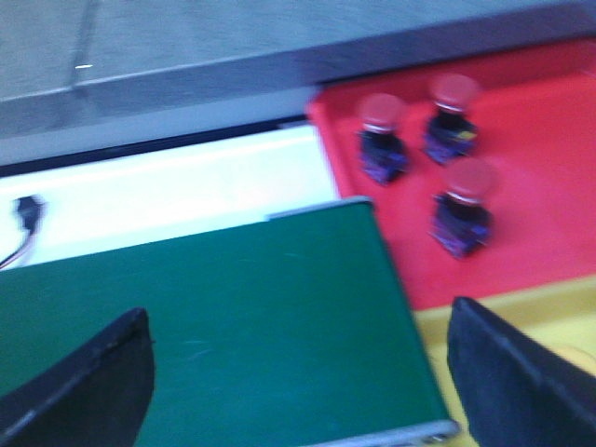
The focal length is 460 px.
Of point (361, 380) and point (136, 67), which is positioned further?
point (136, 67)

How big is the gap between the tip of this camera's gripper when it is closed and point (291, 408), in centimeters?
14.9

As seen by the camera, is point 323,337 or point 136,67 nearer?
point 323,337

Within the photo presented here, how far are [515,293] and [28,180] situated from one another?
461mm

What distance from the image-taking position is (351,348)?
0.862 feet

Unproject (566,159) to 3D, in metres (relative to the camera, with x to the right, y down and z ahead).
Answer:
(0.246, -0.048, 0.420)

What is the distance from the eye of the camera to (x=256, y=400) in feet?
0.821

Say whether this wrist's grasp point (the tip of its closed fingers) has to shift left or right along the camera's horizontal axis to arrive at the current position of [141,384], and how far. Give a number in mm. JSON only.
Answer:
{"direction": "left", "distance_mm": 37}

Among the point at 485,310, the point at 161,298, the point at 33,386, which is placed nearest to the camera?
the point at 33,386

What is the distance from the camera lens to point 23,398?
0.074m

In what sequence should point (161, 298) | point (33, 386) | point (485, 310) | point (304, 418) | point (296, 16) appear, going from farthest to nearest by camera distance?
point (296, 16) > point (161, 298) > point (304, 418) > point (485, 310) > point (33, 386)

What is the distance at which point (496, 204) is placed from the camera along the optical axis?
0.396 m

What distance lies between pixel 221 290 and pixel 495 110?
34.4cm

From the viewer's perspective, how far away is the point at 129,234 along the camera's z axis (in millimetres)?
420

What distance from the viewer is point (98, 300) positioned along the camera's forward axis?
11.64 inches

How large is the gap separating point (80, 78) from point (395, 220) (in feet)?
1.001

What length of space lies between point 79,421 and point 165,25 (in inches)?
17.57

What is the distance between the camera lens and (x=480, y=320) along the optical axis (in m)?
0.098

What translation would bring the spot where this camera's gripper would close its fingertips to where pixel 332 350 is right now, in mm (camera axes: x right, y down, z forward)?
(19, 47, 146)

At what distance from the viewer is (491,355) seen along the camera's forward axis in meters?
0.092

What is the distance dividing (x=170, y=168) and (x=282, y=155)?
115 mm

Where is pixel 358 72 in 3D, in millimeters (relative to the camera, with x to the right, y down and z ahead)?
(60, -134, 439)

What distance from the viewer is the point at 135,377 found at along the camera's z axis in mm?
101

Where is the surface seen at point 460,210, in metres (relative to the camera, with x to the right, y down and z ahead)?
(0.120, -0.001, 0.335)

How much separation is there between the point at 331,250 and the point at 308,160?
0.566 ft

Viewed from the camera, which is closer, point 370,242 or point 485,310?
point 485,310

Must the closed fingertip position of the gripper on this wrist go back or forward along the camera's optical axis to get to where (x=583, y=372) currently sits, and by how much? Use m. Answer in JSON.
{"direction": "back", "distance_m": 0.039}
